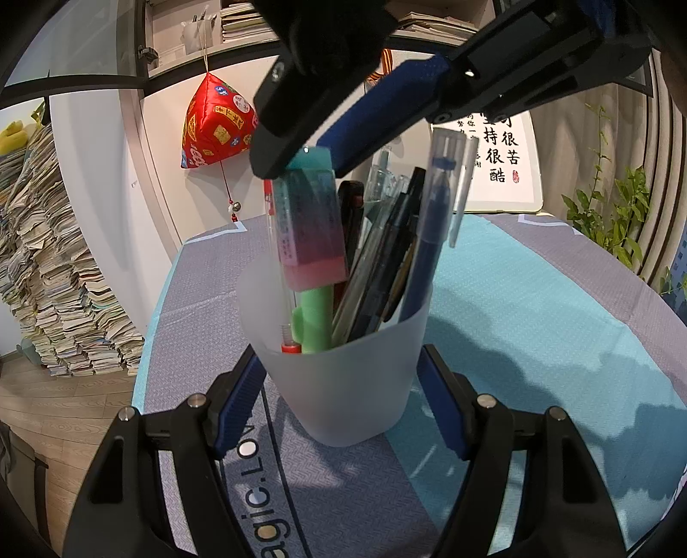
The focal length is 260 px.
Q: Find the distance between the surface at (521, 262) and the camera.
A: 24.4 cm.
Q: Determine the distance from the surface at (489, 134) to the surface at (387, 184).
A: 34.6 cm.
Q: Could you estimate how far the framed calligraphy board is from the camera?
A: 32.0 cm.
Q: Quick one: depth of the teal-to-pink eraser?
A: 7.9 cm.
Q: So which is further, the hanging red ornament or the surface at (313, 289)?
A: The hanging red ornament.
